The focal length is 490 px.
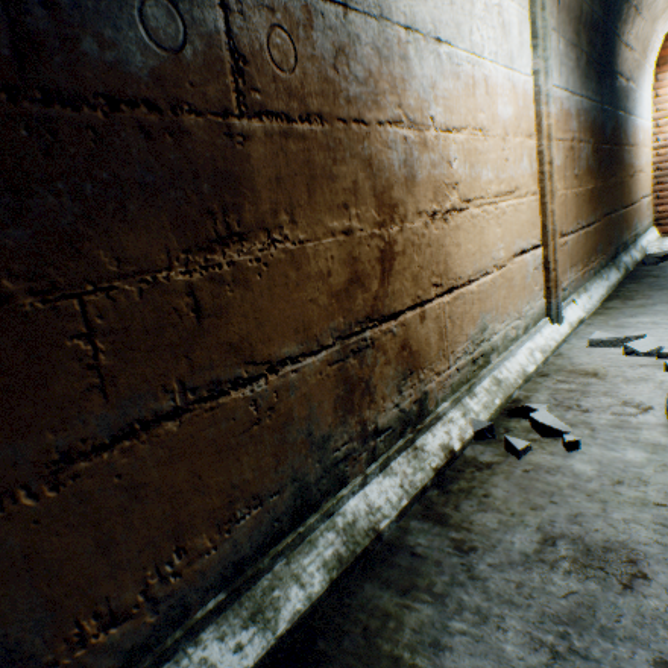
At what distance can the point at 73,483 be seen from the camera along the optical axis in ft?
2.76

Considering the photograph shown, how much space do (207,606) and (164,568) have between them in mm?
167

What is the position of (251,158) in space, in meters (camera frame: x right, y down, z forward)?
(-0.21, -0.43, 1.18)

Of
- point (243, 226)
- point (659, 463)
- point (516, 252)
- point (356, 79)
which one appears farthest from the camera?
point (516, 252)

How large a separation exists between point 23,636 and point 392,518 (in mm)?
1071

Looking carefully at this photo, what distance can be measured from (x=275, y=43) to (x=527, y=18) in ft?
7.49

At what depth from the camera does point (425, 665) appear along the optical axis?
3.61 ft

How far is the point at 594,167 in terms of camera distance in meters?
4.36

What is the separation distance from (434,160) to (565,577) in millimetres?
1482

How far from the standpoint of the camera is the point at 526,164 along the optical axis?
9.50 ft

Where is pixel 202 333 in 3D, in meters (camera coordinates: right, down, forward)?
(-0.30, 0.00, 1.07)

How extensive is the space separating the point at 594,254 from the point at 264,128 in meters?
4.00

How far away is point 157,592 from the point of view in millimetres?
989

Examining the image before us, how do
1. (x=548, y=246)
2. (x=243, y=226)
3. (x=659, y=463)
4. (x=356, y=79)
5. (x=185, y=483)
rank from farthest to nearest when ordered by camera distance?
(x=548, y=246), (x=659, y=463), (x=356, y=79), (x=243, y=226), (x=185, y=483)

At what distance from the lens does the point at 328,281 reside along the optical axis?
4.72ft

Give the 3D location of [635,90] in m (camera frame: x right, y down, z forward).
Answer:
(3.47, -2.85, 6.08)

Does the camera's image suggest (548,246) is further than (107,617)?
Yes

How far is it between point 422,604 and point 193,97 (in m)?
1.34

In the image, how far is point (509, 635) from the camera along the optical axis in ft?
3.81

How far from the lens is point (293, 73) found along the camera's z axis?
4.25ft

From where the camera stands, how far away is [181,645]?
1.02 meters

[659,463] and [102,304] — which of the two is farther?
[659,463]

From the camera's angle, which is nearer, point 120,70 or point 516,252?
point 120,70
